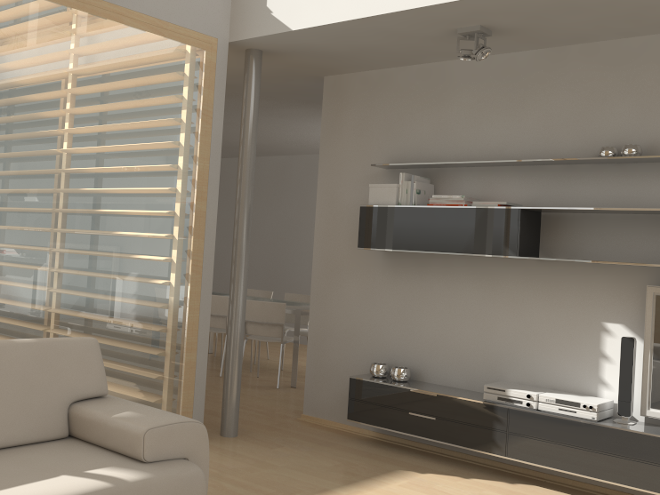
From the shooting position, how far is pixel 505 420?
4814 millimetres

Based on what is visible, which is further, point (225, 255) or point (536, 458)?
point (225, 255)

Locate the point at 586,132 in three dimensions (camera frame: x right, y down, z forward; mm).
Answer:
(1565, -702, 4888)

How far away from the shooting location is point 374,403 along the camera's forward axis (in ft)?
17.7

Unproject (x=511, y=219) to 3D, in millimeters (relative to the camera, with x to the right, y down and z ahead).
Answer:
(1096, -169, 4848)

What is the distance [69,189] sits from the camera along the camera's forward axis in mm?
4403

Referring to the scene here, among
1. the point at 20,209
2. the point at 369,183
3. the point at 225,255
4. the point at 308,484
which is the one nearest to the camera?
the point at 20,209

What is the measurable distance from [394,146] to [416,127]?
0.22m

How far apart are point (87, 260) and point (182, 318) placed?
0.83m

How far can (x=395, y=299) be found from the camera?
5.70 meters

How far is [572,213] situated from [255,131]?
2164mm

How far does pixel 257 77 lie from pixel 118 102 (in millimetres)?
1164

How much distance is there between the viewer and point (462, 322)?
211 inches

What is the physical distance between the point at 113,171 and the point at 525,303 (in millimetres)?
2693

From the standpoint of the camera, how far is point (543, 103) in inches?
199

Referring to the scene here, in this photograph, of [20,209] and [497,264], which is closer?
[20,209]

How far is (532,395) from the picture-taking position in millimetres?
4753

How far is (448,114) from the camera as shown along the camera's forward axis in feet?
18.0

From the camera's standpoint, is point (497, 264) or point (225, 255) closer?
point (497, 264)

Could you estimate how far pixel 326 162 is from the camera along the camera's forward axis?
242 inches

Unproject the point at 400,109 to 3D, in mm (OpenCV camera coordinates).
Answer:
(512, -1002, 5739)

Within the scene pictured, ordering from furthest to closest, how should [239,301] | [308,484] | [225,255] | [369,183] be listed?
[225,255] > [369,183] > [239,301] > [308,484]

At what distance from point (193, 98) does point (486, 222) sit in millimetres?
2041
